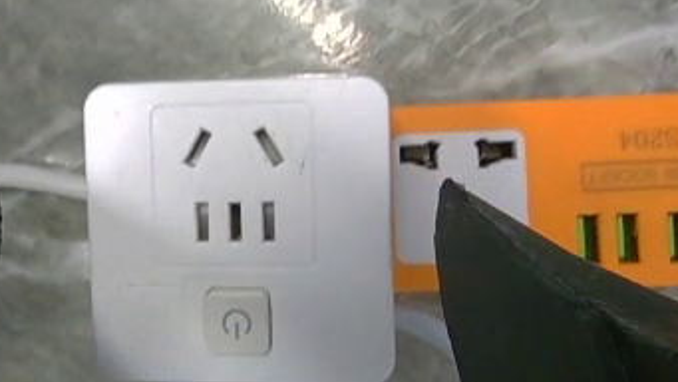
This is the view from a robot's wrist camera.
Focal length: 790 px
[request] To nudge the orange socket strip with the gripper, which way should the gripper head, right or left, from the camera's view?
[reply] right
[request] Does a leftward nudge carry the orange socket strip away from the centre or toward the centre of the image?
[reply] toward the centre
